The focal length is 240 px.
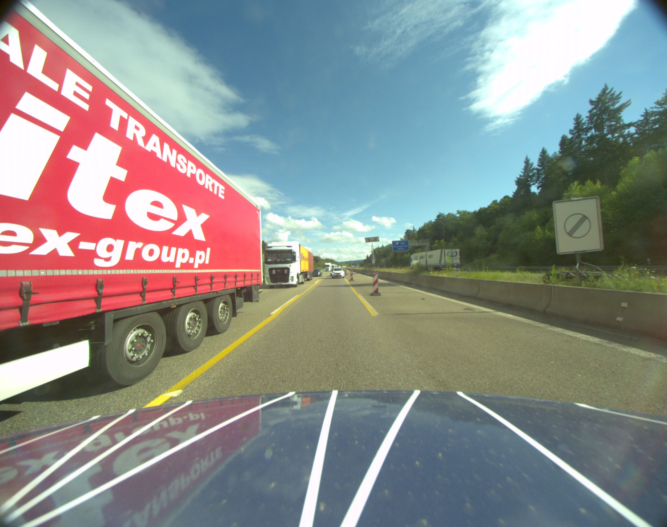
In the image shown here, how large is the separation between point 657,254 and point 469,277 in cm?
2400

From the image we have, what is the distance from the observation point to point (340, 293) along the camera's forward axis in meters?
14.9

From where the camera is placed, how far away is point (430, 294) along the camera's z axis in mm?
12943

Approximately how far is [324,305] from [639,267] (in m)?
26.5

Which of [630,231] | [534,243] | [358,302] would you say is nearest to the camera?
[358,302]

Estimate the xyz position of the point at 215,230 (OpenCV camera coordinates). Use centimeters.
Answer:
(-273, -76, 566)

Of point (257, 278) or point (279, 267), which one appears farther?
point (279, 267)

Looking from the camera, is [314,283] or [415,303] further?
[314,283]

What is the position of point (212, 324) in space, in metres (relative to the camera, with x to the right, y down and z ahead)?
(-2.75, 1.40, 5.51)

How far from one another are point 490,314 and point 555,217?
11.4ft

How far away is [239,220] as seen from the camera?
23.2 ft

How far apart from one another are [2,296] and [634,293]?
33.6ft

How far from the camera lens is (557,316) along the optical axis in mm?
6587

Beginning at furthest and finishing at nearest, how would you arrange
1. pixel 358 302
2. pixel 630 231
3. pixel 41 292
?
pixel 630 231, pixel 358 302, pixel 41 292

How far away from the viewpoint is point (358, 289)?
16881 millimetres

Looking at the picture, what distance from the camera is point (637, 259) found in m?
22.7

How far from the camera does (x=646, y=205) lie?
69.0 feet

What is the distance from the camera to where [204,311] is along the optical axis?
5506mm

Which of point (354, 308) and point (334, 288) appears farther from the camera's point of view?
point (334, 288)

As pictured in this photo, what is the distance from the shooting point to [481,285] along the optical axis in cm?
1045

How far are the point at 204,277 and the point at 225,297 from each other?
93 cm

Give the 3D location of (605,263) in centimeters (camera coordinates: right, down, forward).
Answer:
(2826, 1, 2505)

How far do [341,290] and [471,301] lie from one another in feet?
27.8
